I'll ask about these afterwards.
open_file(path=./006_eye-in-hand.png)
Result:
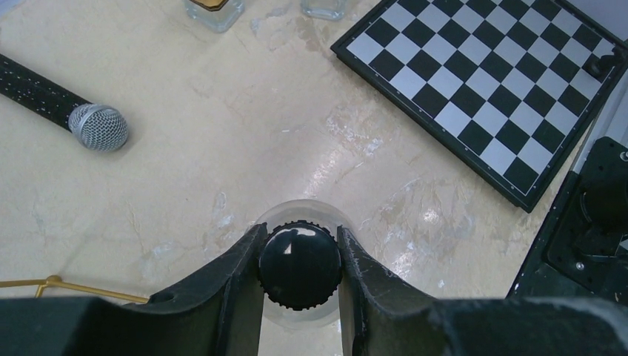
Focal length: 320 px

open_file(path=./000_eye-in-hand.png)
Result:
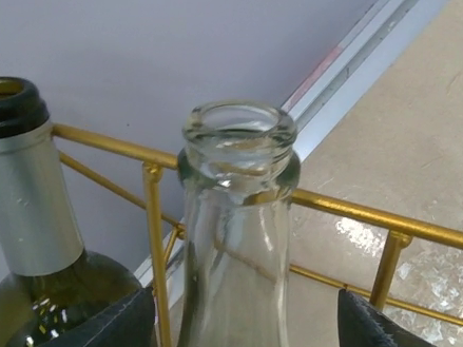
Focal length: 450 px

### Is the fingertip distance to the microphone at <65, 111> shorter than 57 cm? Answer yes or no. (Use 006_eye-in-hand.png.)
Yes

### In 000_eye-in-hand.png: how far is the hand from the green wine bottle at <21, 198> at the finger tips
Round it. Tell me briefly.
About 8 cm from the green wine bottle at <21, 198>.

